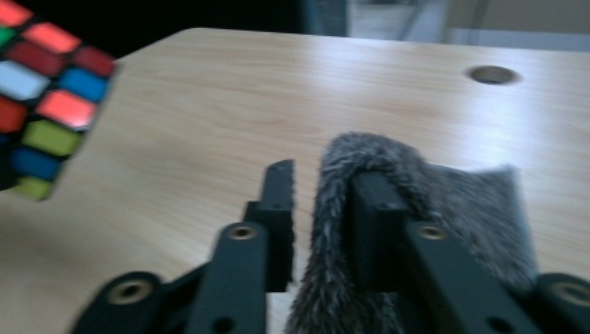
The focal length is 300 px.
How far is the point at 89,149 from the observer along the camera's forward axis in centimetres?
30.8

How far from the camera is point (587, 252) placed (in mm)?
167

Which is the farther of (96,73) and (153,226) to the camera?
(153,226)

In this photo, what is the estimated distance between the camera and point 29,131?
0.12 m

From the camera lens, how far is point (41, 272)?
7.80 inches

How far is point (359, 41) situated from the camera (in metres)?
0.46

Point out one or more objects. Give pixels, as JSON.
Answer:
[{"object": "cloth", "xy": [459, 209]}]

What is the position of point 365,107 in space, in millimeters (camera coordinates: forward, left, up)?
(309, -73, 60)

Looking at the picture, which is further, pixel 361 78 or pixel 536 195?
pixel 361 78

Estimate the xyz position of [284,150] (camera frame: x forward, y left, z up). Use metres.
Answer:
(0.268, 0.008, 0.014)

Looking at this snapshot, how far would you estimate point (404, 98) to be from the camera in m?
0.32

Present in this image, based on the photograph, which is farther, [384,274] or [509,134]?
[509,134]

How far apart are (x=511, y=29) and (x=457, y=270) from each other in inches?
62.72

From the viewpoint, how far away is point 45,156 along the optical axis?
125 millimetres

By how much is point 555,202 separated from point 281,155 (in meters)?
0.20

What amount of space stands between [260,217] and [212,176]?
0.19 meters

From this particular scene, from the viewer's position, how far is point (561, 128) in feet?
0.82

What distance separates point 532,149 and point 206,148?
0.898 ft
